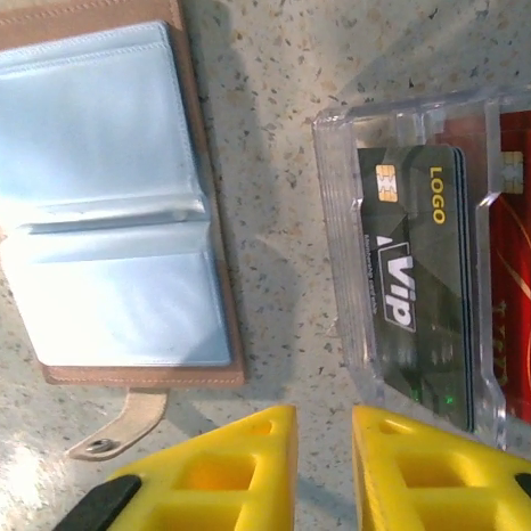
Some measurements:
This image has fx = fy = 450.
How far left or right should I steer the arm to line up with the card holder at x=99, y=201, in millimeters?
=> I'd say 87 millimeters left.
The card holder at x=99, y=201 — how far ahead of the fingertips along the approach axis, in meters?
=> Roughly 0.098 meters.
